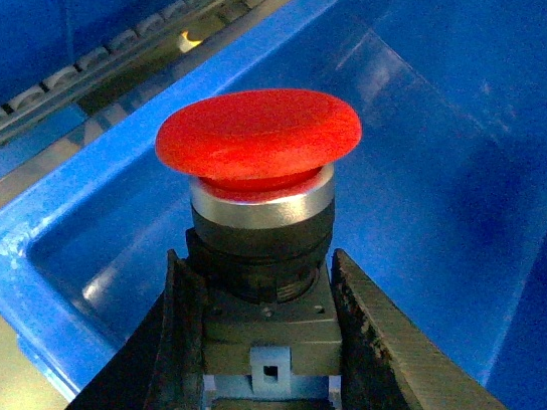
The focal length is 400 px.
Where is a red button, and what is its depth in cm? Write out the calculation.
Pixel: (254, 139)
Opposite edges: (156, 140), (359, 140)
Size in pixels = 359 − 156 = 203 px
Real size ≈ 3.9 cm
Depth = focal length × real size / size in pixels = 400 × 3.9 / 203 = 7.7 cm
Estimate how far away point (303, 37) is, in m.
0.239
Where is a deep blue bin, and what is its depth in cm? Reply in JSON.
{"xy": [431, 32], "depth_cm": 45.5}
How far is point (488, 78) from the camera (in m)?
0.450
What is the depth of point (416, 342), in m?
0.067
